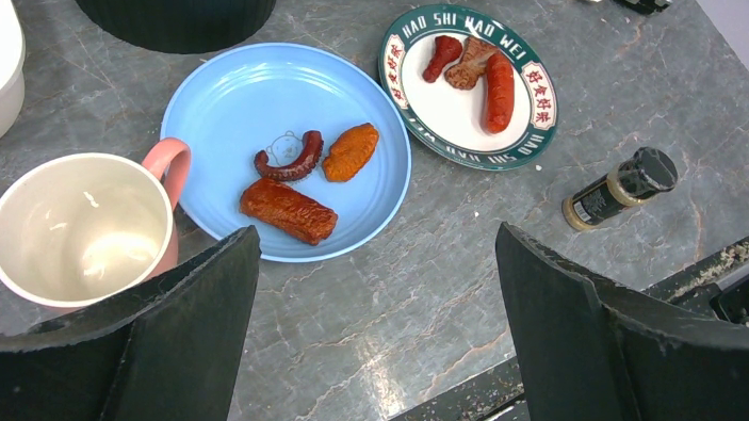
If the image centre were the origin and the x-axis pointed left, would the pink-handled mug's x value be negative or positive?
positive

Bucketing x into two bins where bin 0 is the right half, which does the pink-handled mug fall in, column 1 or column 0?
column 1

